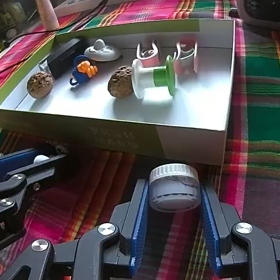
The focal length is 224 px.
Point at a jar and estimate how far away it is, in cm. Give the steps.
Position in the image: (174, 187)
Endpoints: (148, 187), (200, 187)
Size in pixels = 200 − 148 = 52 px
Real size ≈ 2.7 cm
Depth = focal length × real size ÷ size in pixels = 224 × 2.7 ÷ 52 = 11.6 cm
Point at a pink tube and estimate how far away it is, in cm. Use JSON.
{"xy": [43, 1], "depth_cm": 34.3}
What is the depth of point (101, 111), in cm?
19.1
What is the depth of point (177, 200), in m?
0.105
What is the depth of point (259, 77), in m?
0.190
